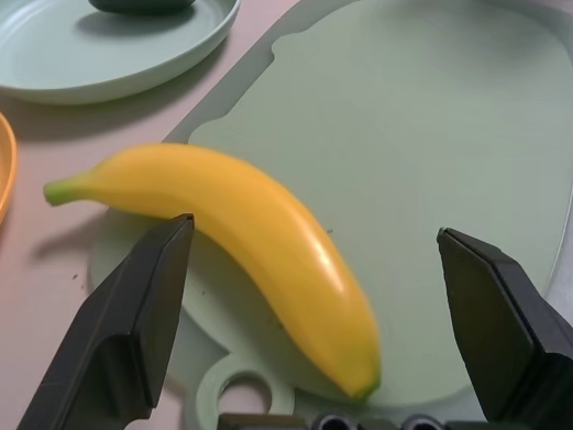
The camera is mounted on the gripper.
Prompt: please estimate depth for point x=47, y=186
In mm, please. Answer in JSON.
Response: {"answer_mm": 194}

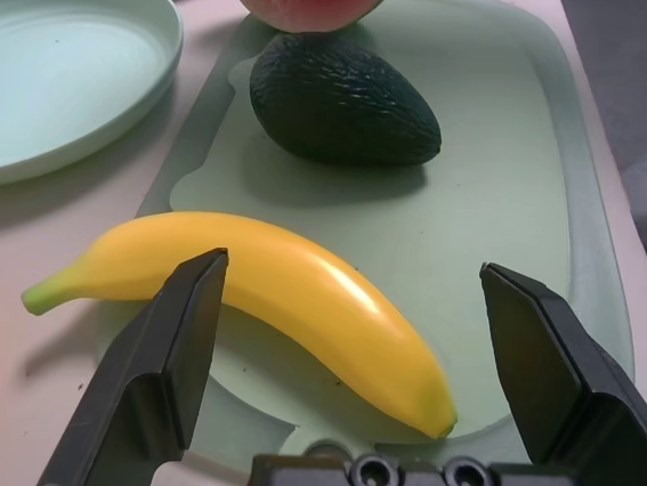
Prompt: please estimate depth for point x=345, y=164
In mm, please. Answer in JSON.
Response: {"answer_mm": 235}

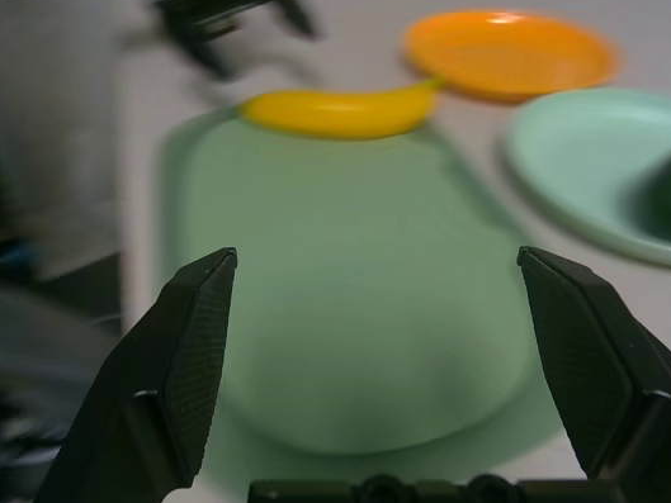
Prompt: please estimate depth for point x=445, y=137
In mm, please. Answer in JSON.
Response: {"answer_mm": 383}

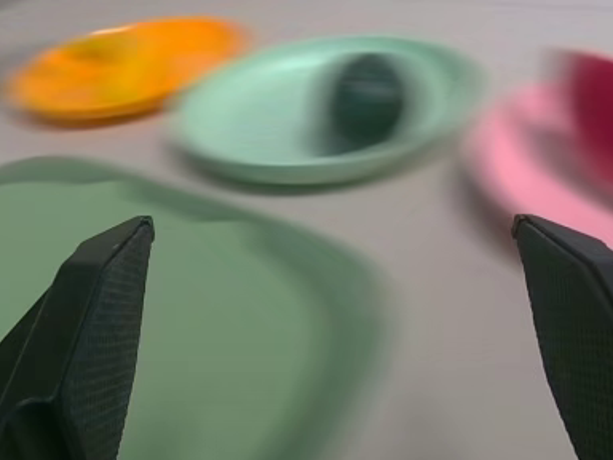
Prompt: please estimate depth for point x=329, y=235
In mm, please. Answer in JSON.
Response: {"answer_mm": 329}

